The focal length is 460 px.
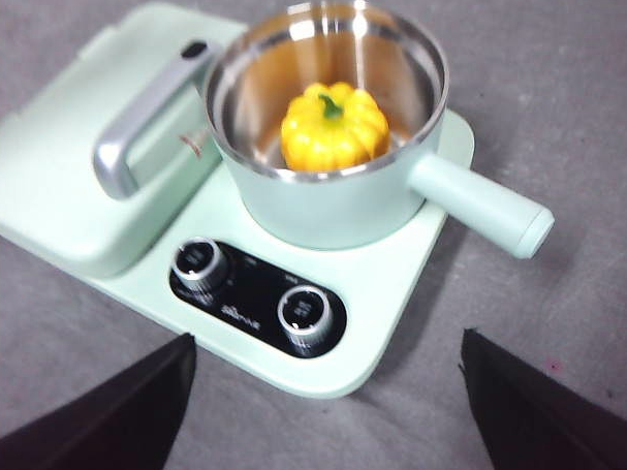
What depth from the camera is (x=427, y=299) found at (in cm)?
36.2

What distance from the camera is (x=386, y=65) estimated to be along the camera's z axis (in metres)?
0.332

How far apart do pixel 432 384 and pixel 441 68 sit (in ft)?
0.699

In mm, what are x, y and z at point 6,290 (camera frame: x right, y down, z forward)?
(-265, 48, 413)

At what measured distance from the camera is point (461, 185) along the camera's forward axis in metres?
0.270

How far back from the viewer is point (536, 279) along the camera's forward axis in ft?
1.177

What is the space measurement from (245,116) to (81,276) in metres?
0.167

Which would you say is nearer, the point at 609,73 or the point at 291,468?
the point at 291,468

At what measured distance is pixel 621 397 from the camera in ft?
1.006

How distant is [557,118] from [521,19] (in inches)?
6.18

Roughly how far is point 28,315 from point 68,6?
0.473 metres

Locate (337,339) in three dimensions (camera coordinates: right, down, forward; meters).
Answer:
(0.015, 0.066, 0.293)

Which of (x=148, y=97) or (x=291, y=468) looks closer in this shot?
(x=291, y=468)

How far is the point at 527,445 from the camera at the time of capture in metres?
0.087

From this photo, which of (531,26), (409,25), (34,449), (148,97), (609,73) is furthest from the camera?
(531,26)

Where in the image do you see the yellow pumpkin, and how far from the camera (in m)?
[335, 126], 0.326 m

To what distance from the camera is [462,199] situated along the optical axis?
0.270 m

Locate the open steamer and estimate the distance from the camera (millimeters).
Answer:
[324, 186], 268 millimeters

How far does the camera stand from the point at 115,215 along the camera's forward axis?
1.079ft
